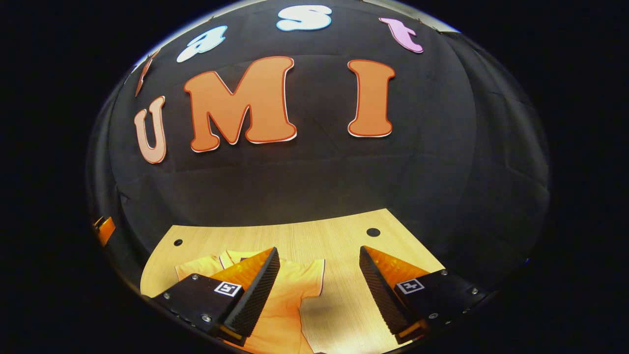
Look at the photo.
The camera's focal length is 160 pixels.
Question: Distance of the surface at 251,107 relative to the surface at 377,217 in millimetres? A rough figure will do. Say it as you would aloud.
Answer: Six hundred seventy-three millimetres

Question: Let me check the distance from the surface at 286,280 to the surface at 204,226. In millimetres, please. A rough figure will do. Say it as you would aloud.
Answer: Five hundred fifty-three millimetres

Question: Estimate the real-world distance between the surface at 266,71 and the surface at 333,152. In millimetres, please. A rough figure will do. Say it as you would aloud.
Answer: Three hundred seventy-six millimetres

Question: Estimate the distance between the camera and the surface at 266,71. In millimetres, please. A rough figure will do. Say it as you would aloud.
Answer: Three hundred forty-six millimetres

